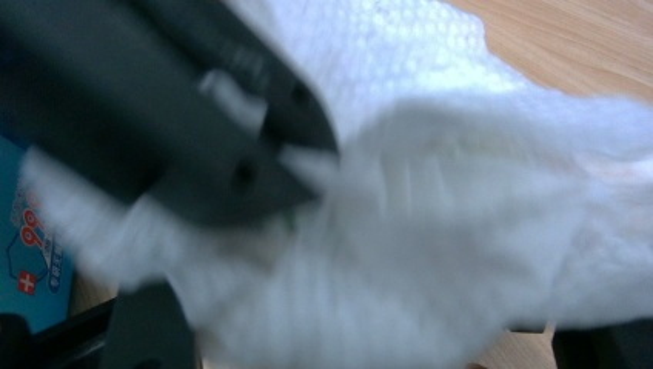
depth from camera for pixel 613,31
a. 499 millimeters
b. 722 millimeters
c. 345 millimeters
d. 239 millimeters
d. 239 millimeters

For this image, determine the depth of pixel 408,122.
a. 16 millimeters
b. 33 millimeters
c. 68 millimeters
c. 68 millimeters

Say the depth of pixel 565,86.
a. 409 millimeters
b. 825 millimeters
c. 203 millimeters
c. 203 millimeters

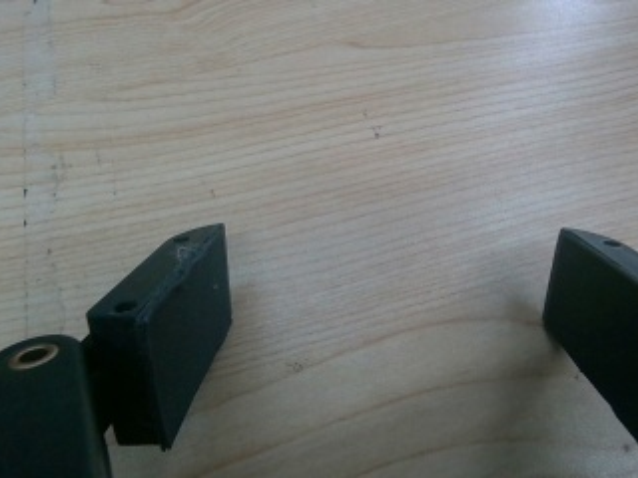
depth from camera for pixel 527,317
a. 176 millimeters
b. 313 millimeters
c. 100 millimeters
c. 100 millimeters

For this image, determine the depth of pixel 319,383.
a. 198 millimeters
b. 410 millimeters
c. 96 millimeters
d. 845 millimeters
c. 96 millimeters

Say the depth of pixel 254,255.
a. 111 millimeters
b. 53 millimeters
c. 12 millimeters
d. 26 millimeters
a. 111 millimeters

